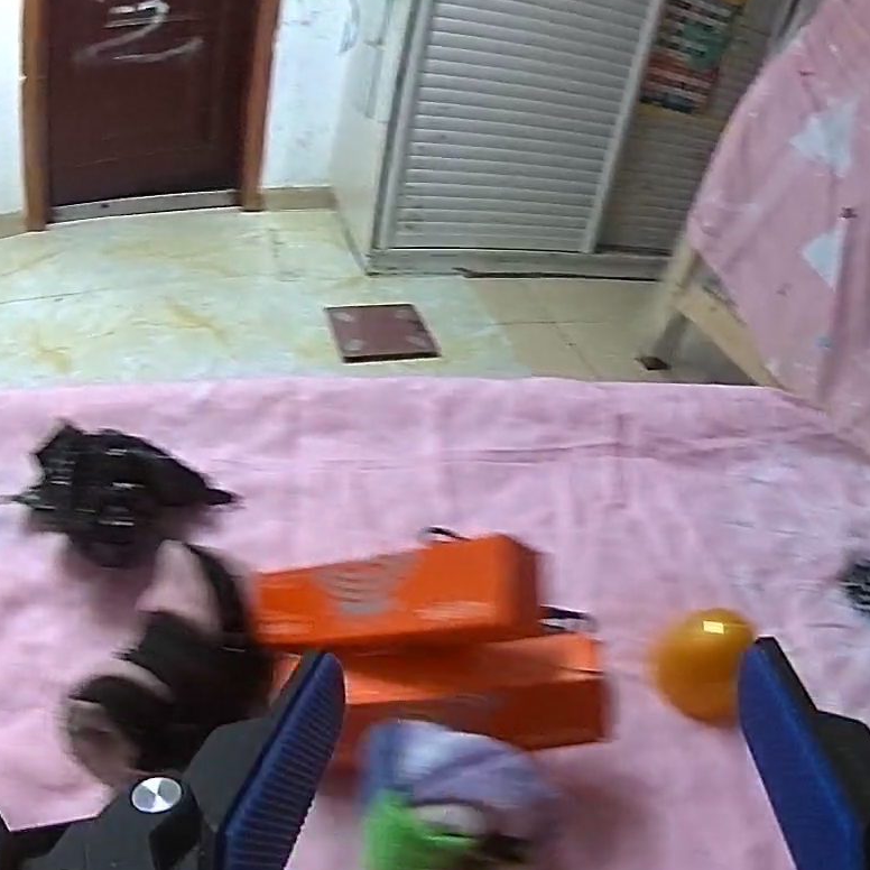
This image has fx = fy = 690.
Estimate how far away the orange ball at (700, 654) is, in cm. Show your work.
Real size ~ 4.0 cm
Endpoints: (684, 716), (712, 609)
Size in pixels = sqrt((712 - 684)**2 + (716 - 609)**2) = 111 px
Depth = focal length * real size / size in pixels = 690 * 4.0 / 111 = 24.9 cm
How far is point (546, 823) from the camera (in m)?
0.160
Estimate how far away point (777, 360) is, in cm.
152.3
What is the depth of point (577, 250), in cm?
229.0
